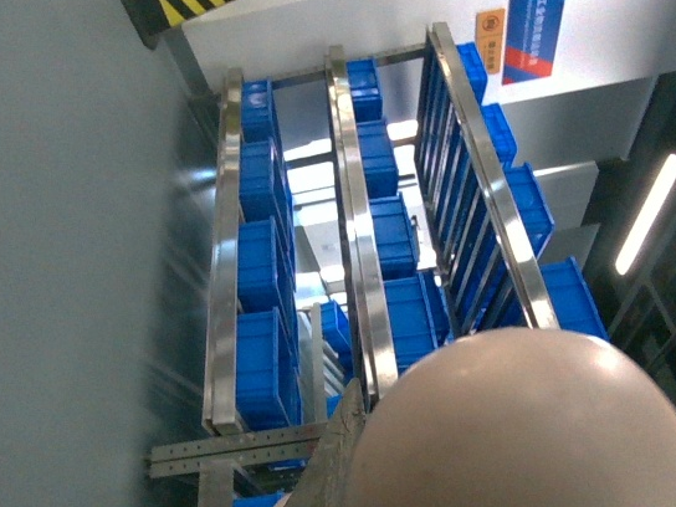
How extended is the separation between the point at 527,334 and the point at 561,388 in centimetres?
1.3

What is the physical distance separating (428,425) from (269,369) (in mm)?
1768

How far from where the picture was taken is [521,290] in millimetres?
1679

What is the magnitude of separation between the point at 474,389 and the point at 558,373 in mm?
14

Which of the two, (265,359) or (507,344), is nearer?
(507,344)

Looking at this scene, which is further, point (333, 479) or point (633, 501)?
point (333, 479)

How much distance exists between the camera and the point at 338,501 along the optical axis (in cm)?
8.1

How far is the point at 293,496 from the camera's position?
0.276ft

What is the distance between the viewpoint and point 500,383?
0.255 feet

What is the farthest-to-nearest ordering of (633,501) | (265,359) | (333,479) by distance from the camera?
1. (265,359)
2. (333,479)
3. (633,501)

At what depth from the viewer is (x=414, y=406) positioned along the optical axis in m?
0.081

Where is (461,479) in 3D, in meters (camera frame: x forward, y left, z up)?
(0.071, -0.018, -0.033)

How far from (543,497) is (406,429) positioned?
0.022 meters

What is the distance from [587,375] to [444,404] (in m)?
0.023

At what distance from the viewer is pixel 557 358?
0.079 metres

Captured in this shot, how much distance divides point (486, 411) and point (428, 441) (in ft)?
0.034

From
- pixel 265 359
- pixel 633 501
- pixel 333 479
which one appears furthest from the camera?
pixel 265 359

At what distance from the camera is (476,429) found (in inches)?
2.93

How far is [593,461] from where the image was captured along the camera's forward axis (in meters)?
0.068

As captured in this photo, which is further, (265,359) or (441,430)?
(265,359)

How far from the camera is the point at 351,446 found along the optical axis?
9.0cm

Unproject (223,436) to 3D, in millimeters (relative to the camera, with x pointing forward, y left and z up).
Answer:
(1747, 405, -649)

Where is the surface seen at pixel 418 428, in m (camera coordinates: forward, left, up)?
(0.078, -0.013, -0.028)
